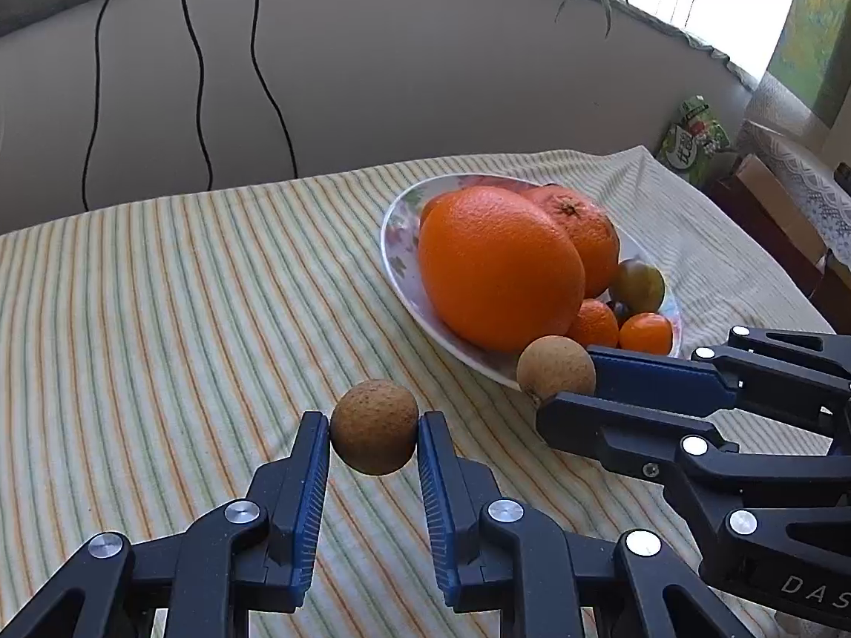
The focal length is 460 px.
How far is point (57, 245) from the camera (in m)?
0.23
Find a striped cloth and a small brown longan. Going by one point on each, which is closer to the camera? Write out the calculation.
Striped cloth: at (30, 392), depth ≈ 16.6 cm
Small brown longan: at (375, 418), depth ≈ 11.5 cm
Depths: 11.5 < 16.6
Answer: small brown longan
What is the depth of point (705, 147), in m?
0.67
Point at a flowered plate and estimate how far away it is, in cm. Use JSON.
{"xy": [401, 224], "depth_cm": 24.4}
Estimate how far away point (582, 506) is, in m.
0.17
